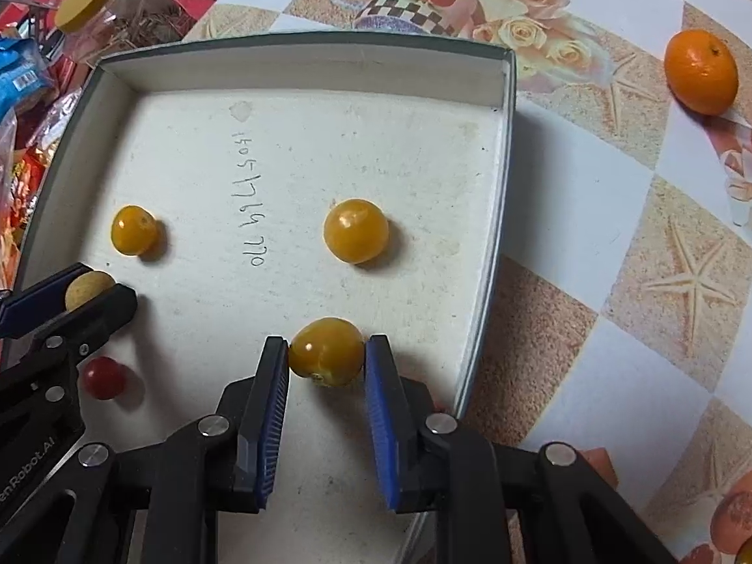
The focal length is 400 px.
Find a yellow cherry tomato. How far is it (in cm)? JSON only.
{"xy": [325, 350], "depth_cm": 11.1}
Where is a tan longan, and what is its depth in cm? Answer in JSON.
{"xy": [86, 290], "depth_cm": 15.3}
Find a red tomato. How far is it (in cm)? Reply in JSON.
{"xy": [103, 378], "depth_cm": 14.8}
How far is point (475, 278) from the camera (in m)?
0.130
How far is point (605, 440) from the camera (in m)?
0.102
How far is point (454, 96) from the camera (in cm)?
14.3
